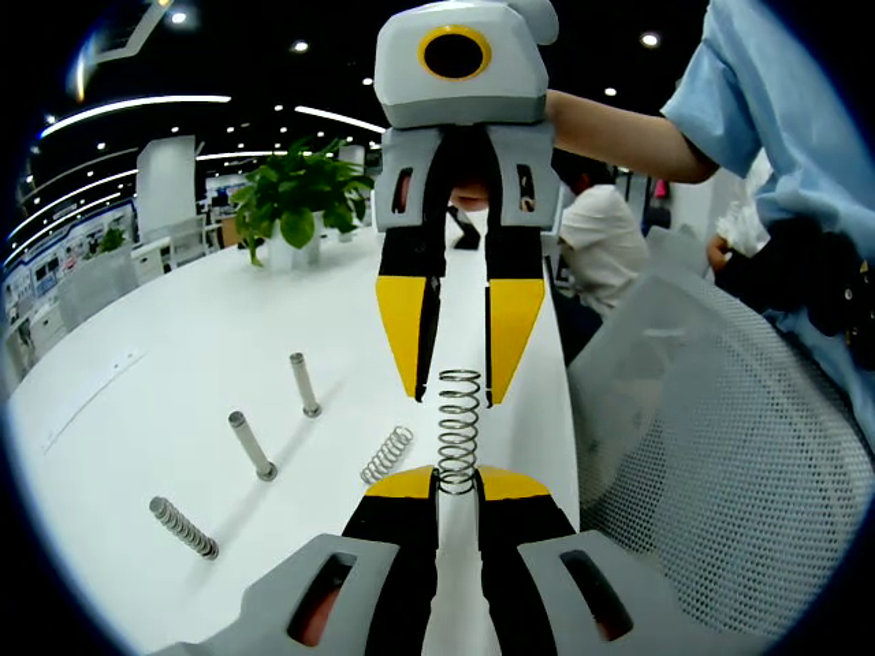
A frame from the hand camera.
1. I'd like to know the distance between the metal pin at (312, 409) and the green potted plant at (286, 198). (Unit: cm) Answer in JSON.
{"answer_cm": 46.3}
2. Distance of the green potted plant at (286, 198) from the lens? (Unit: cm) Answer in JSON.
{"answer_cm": 47.0}
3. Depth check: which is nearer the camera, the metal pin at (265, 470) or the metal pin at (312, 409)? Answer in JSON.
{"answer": "metal pin at (265, 470)"}
